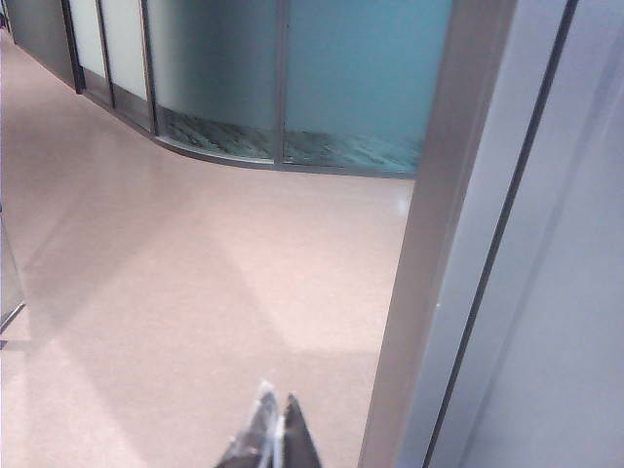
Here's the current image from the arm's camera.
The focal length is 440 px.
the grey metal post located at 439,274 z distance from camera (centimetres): 28
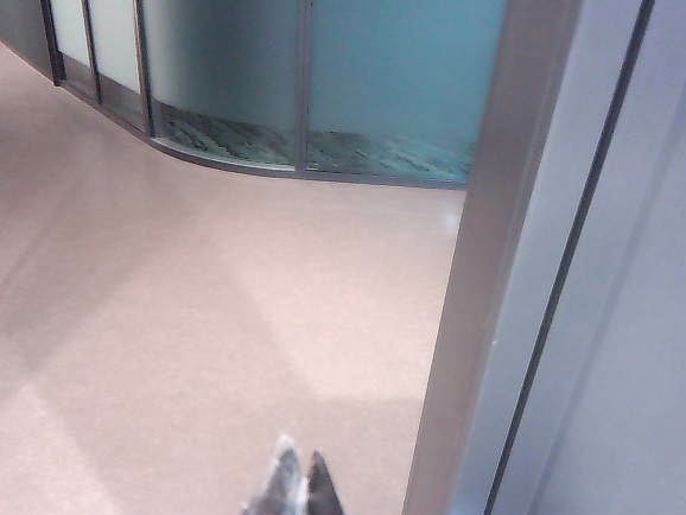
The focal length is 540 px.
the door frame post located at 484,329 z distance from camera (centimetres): 29
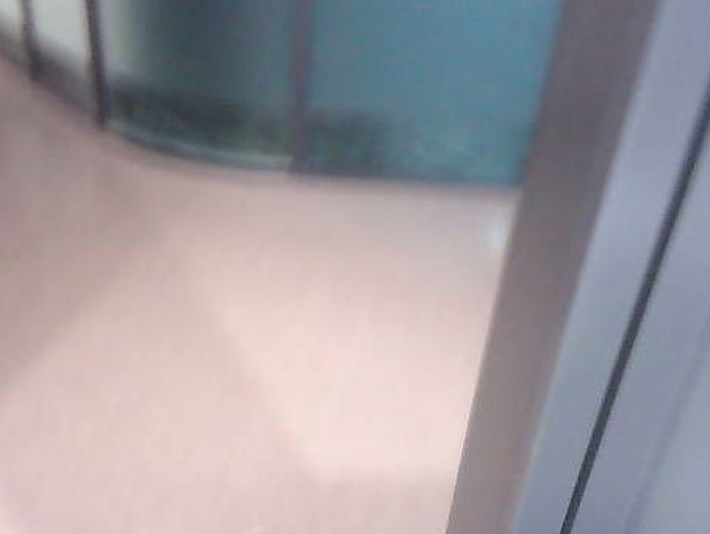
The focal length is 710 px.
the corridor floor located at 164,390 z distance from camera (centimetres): 151
